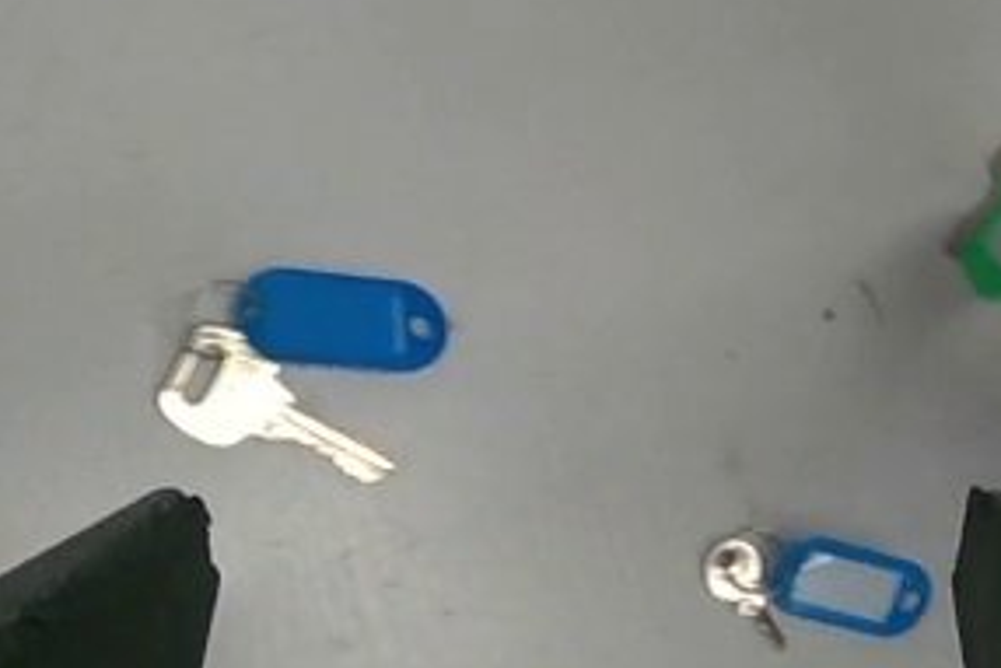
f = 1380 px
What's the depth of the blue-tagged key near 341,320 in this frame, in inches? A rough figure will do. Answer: 12
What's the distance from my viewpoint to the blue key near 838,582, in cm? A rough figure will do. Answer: 36
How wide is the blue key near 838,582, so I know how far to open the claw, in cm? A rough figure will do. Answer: 2
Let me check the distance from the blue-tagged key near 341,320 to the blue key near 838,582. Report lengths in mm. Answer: 147
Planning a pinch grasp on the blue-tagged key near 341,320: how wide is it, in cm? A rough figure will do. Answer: 2
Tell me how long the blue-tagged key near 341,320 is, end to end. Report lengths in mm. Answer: 47
